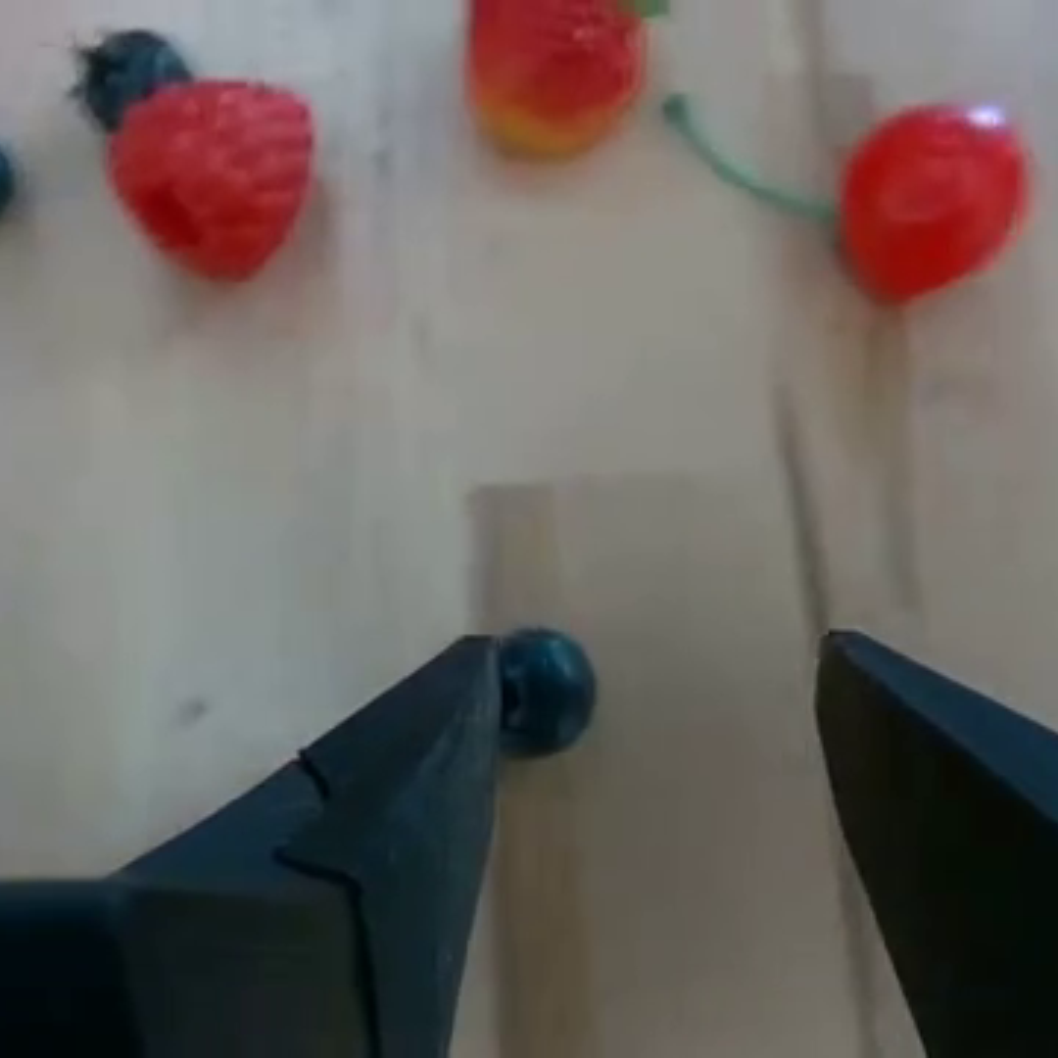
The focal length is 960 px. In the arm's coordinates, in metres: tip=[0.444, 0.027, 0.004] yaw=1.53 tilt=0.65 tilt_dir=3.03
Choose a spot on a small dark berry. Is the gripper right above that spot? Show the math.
Small dark berry: at (545, 692)
Spot straight below the gripper: (665, 701)
Error right in the picture ~ -0.015 m
Error up in the picture ~ 0.000 m
Picture right, in the arm's axes = (cos(yaw), sin(yaw)) = (cos(1.53), sin(1.53)) = (0.041, 0.999)
Picture up, in the arm's axes = (-sin(yaw), cos(yaw)) = (-0.999, 0.041)
Move = error right * picture right + error up * picture up = -0.015 * (0.041, 0.999) + 0.000 * (-0.999, 0.041) = (-0.001, -0.015) m
New position = tip + move = (0.444, 0.027) + (-0.001, -0.015) = (0.443, 0.012) m
Distance to move = sqrt((-0.001)**2 + (-0.015)**2) = 0.015 m
Lined up (within 0.02 m)? 0.015 < 0.02, so yes
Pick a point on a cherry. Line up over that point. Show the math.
Cherry: at (933, 201)
Spot straight below the gripper: (665, 701)
Error right in the picture ~ 0.034 m
Error up in the picture ~ 0.062 m
Picture right, in the arm's axes = (cos(yaw), sin(yaw)) = (cos(1.53), sin(1.53)) = (0.041, 0.999)
Picture up, in the arm's axes = (-sin(yaw), cos(yaw)) = (-0.999, 0.041)
Move = error right * picture right + error up * picture up = 0.034 * (0.041, 0.999) + 0.062 * (-0.999, 0.041) = (-0.061, 0.037) m
New position = tip + move = (0.444, 0.027) + (-0.061, 0.037) = (0.383, 0.064) m
Distance to move = sqrt((-0.061)**2 + 0.037**2) = 0.071 m
Lined up before the move (within 0.02 m)? 0.071 >= 0.02, so no
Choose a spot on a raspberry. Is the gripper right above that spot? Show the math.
Raspberry: at (213, 171)
Spot straight below the gripper: (665, 701)
Error right in the picture ~ -0.055 m
Error up in the picture ~ 0.060 m
Picture right, in the arm's axes = (cos(yaw), sin(yaw)) = (cos(1.53), sin(1.53)) = (0.041, 0.999)
Picture up, in the arm's axes = (-sin(yaw), cos(yaw)) = (-0.999, 0.041)
Move = error right * picture right + error up * picture up = -0.055 * (0.041, 0.999) + 0.060 * (-0.999, 0.041) = (-0.062, -0.052) m
New position = tip + move = (0.444, 0.027) + (-0.062, -0.052) = (0.382, -0.025) m
Distance to move = sqrt((-0.062)**2 + (-0.052)**2) = 0.081 m
Lined up (within 0.02 m)? 0.081 >= 0.02, so no
